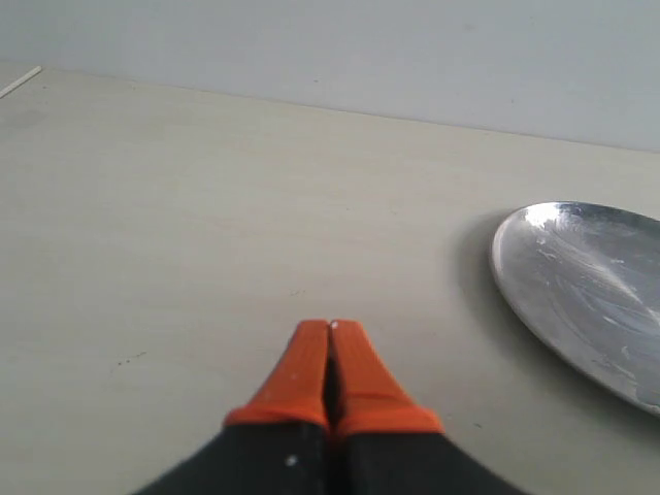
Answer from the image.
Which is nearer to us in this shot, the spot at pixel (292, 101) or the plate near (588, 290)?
plate near (588, 290)
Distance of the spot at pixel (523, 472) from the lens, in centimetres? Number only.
28.3
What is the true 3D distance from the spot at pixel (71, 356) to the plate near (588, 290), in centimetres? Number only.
38.3
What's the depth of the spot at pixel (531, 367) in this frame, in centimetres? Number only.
34.4
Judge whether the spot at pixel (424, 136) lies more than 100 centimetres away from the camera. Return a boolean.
False
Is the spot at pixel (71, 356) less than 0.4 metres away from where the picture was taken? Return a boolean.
True
